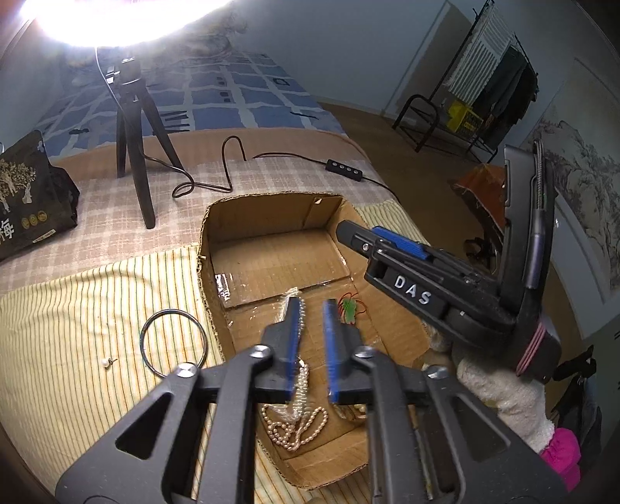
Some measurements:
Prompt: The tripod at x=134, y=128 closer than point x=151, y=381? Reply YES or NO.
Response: NO

